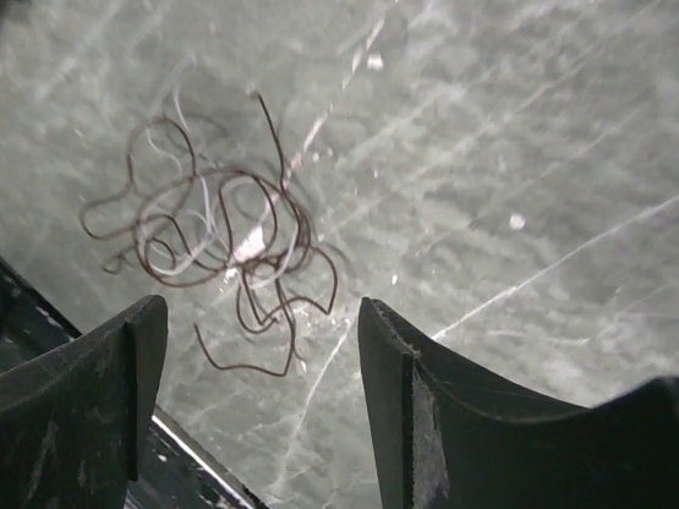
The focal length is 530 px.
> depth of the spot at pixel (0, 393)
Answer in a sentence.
The spot at pixel (0, 393) appears at a camera distance of 8.0 cm.
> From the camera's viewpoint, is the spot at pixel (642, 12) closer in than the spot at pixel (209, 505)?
Yes.
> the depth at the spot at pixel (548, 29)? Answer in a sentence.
Measured from the camera, the spot at pixel (548, 29) is 26.5 cm away.
